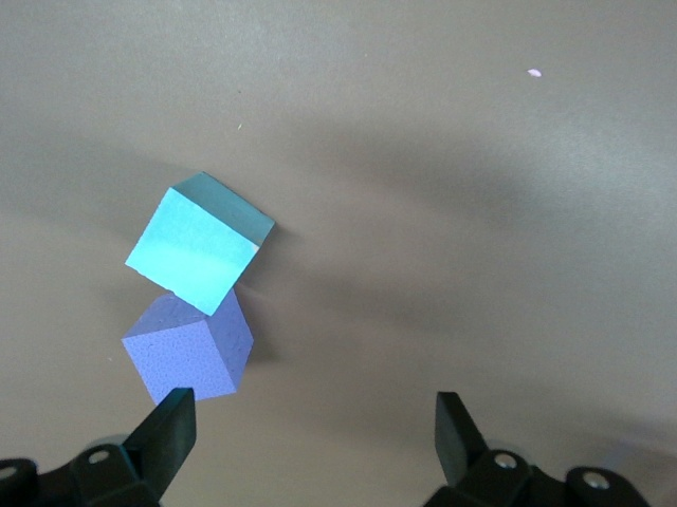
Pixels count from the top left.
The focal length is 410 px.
Input: How wide is the light blue block located at [203, 235] from the gripper's point of view? Round it.
Output: 6 cm
Input: Estimate the distance between the camera and the light blue block located at [203, 235]. Round it.
Output: 24 cm
Input: So how far away from us is the purple block located at [180, 348] in this picture? Round it.
Output: 27 cm
